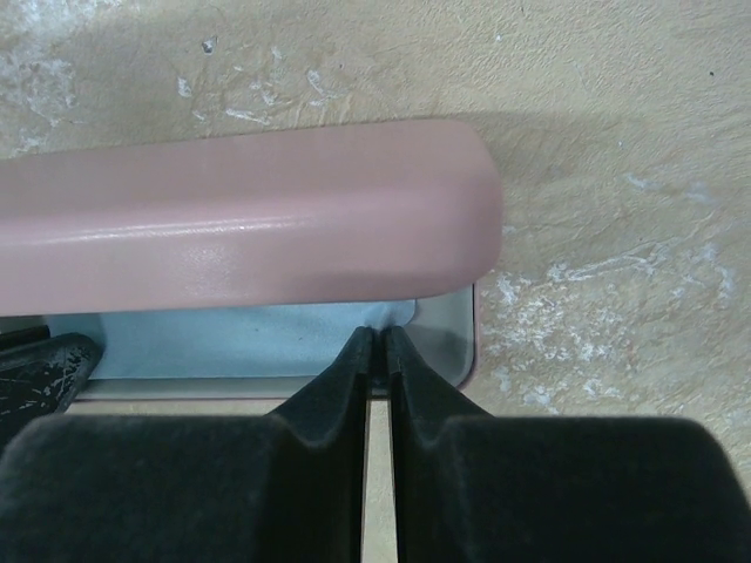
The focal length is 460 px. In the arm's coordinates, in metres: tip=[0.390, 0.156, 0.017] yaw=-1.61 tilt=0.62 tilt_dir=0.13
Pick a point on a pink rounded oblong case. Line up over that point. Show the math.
Pink rounded oblong case: pixel (379, 211)
Where the gripper would land: (381, 332)
Gap right in the image ≈ 0.007 m
Gap up in the image ≈ 0.046 m
Image right, in the arm's axes = (cos(yaw), sin(yaw)) = (cos(-1.61), sin(-1.61)) = (-0.039, -0.999)
Image up, in the arm's axes = (-sin(yaw), cos(yaw)) = (0.999, -0.039)
Move = gap right × image right + gap up × image up = 0.007 × (-0.039, -0.999) + 0.046 × (0.999, -0.039) = (0.046, -0.009) m
Target = tip + move = (0.390, 0.156) + (0.046, -0.009) = (0.436, 0.147) m
Length of the move = √(0.046² + (-0.009)²) = 0.047 m
Lined up before moving (within 0.02 m)? 0.047 ≥ 0.02, so no
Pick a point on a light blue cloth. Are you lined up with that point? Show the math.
Light blue cloth: pixel (277, 340)
Where the gripper would land: (381, 332)
Gap right in the image ≈ -0.036 m
Gap up in the image ≈ -0.004 m
Image right, in the arm's axes = (cos(yaw), sin(yaw)) = (cos(-1.61), sin(-1.61)) = (-0.039, -0.999)
Image up, in the arm's axes = (-sin(yaw), cos(yaw)) = (0.999, -0.039)
Move = gap right × image right + gap up × image up = -0.036 × (-0.039, -0.999) + (-0.004) × (0.999, -0.039) = (-0.003, 0.036) m
Target = tip + move = (0.390, 0.156) + (-0.003, 0.036) = (0.387, 0.192) m
Length of the move = √((-0.003)² + 0.036²) = 0.036 m
Lined up (within 0.02 m)? 0.036 ≥ 0.02, so no
